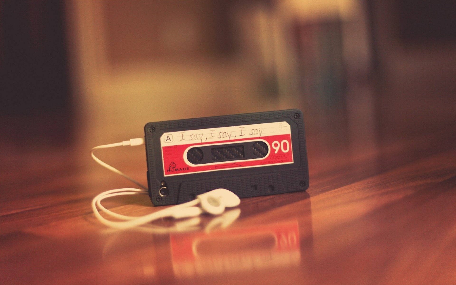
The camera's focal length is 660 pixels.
Along the camera's viewing axis, the cassette label is 0.49 metres out.
Along the camera's viewing axis, the black cassette shell is 0.49 metres out.
Along the camera's viewing axis, the point at (293, 137) is 0.49 metres out.
Along the camera's viewing axis, the point at (285, 133) is 0.49 metres out.
Along the camera's viewing axis, the point at (210, 130) is 0.49 metres out.
Along the camera's viewing axis, the point at (277, 124) is 0.49 metres out.
